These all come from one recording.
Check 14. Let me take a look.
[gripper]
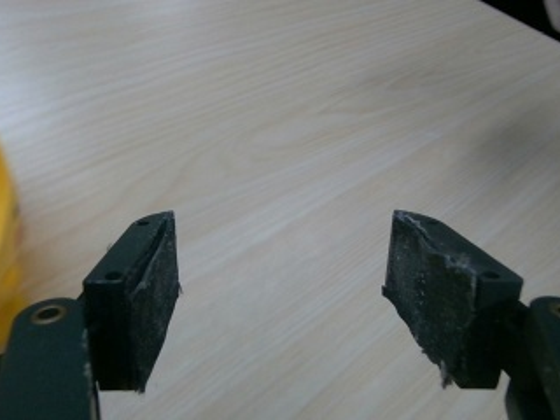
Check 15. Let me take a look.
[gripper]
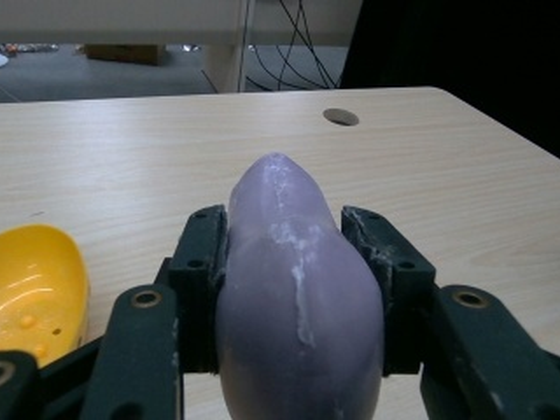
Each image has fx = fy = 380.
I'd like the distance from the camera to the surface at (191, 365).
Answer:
approx. 78mm
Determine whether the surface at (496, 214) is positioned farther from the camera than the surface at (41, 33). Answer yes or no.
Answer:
no
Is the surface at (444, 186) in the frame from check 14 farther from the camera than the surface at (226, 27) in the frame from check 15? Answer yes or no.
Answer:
no
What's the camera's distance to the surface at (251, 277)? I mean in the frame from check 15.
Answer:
approx. 71mm
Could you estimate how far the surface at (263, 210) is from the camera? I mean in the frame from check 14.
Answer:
approx. 236mm
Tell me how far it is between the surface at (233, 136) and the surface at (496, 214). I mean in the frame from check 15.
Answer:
approx. 294mm
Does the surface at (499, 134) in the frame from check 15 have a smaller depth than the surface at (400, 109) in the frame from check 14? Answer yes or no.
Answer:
no
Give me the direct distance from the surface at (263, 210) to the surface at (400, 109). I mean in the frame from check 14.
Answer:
approx. 175mm
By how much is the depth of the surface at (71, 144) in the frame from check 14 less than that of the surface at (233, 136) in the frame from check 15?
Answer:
200mm
